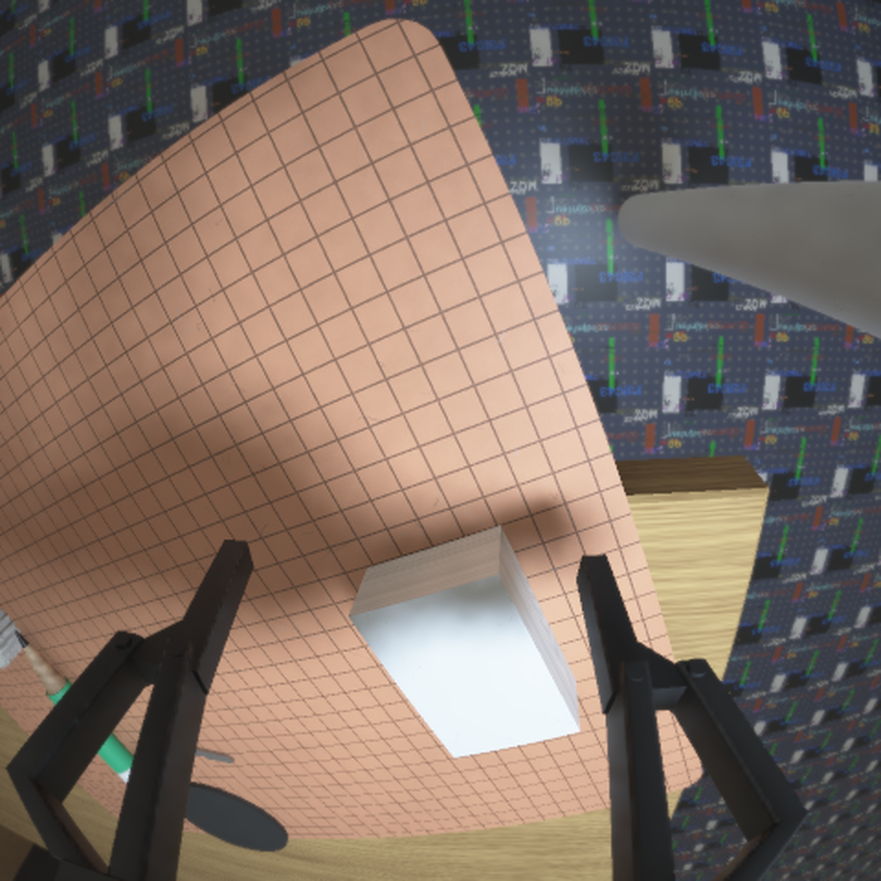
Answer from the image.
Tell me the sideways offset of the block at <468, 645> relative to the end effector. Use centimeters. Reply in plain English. The arm's lateral step to align the jaws with the block at <468, 645> is 1.6 cm to the right.
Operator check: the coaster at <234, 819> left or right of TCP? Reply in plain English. Relative to the gripper, the coaster at <234, 819> is on the left.
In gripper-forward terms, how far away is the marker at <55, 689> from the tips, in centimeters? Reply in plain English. The gripper's remaining advance to be level with the marker at <55, 689> is 1.8 cm.
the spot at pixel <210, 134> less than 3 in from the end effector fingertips No
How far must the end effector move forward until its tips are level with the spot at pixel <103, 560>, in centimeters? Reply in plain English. Only counting the approach direction, the spot at pixel <103, 560> is forward of the fingertip plane by 3.9 cm.
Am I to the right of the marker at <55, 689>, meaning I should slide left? Yes
